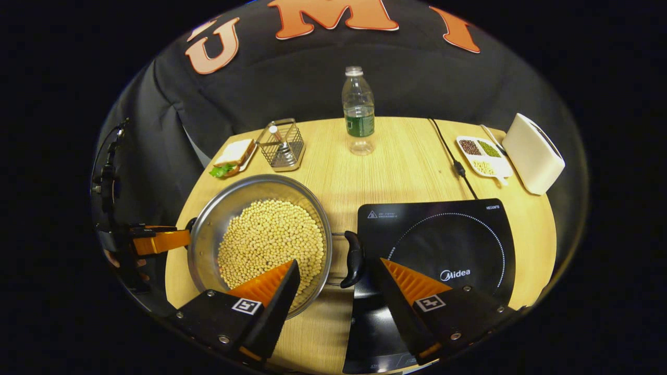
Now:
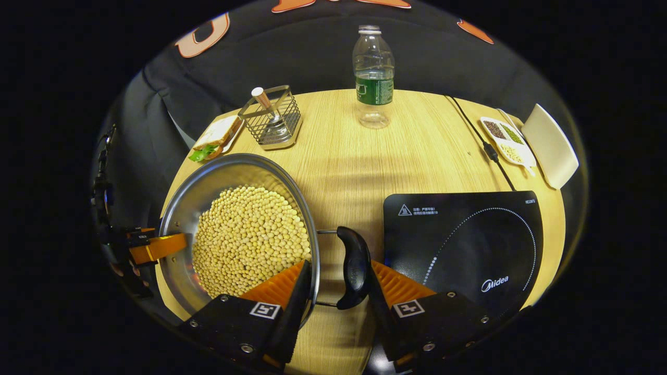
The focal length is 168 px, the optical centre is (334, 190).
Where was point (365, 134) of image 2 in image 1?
[353, 159]
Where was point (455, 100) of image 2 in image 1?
[436, 122]
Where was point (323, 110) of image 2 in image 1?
[322, 138]
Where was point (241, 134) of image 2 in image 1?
[255, 156]
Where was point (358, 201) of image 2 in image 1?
[344, 212]
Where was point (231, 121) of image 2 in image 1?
[246, 144]
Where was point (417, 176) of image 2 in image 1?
[391, 193]
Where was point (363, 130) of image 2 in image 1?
[352, 156]
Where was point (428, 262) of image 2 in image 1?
[389, 251]
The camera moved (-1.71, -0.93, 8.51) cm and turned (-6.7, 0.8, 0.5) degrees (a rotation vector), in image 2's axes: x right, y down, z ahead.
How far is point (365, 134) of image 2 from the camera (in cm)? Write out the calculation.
Same point in image 1: (353, 159)
Lens distortion: too large to triangulate
Estimated depth ~ 27.7 cm
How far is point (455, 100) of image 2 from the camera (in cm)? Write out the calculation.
Same point in image 1: (436, 122)
Lens distortion: too large to triangulate
Estimated depth ~ 29.9 cm
